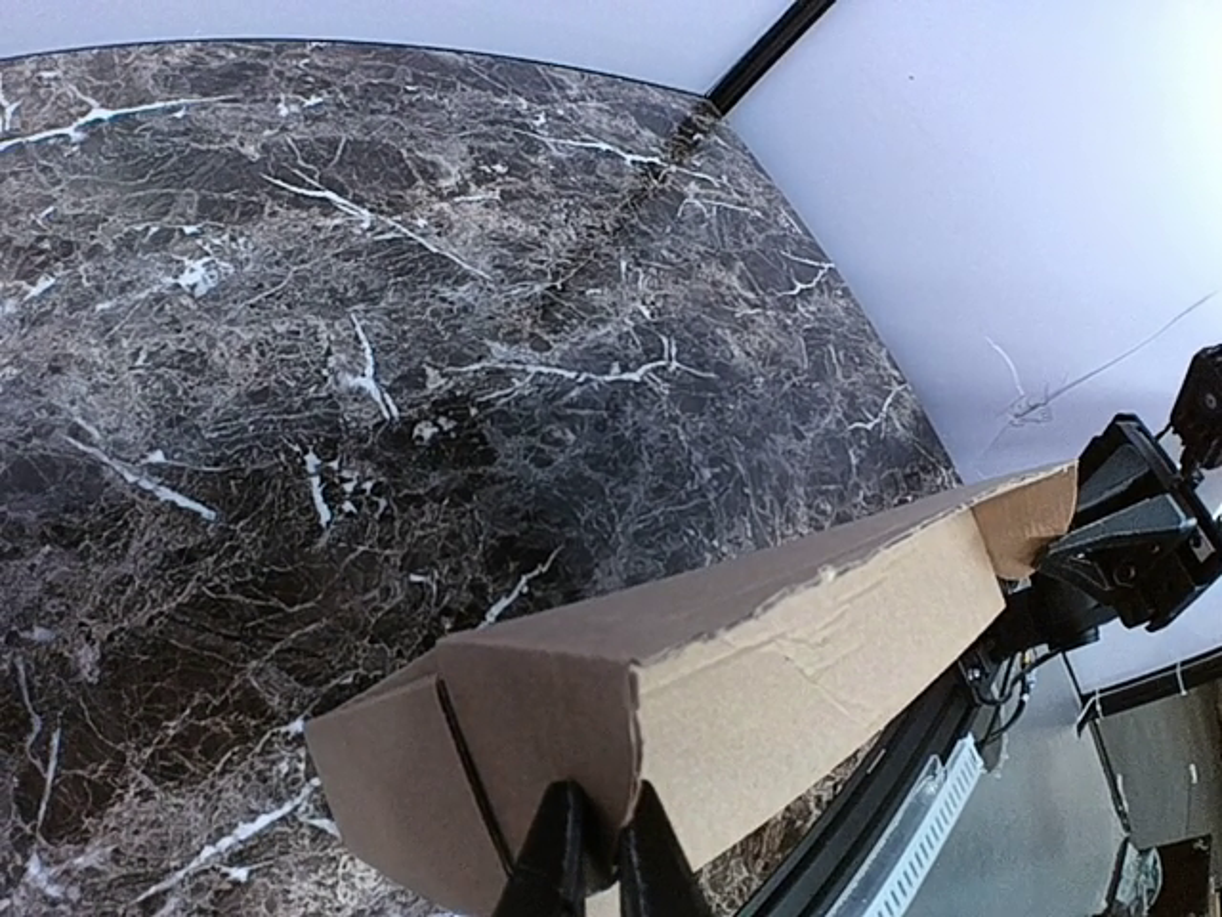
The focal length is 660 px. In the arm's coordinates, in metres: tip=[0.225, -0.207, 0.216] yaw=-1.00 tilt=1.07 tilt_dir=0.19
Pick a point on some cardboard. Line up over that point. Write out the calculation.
Cardboard: pixel (722, 682)
Spot straight below the gripper: (336, 795)
Error right in the picture ≈ 0.048 m
Error up in the picture ≈ 0.029 m
Picture right, in the arm's axes = (cos(yaw), sin(yaw)) = (cos(-1.00), sin(-1.00)) = (0.540, -0.841)
Picture up, in the arm's axes = (-sin(yaw), cos(yaw)) = (0.841, 0.540)
Move = error right × picture right + error up × picture up = 0.048 × (0.540, -0.841) + 0.029 × (0.841, 0.540) = (0.050, -0.025) m
Goal = tip + move = (0.225, -0.207) + (0.050, -0.025) = (0.275, -0.232) m
Distance to move = √(0.050² + (-0.025)²) = 0.056 m
Already lined up (within 0.02 m)? 0.056 ≥ 0.02, so no
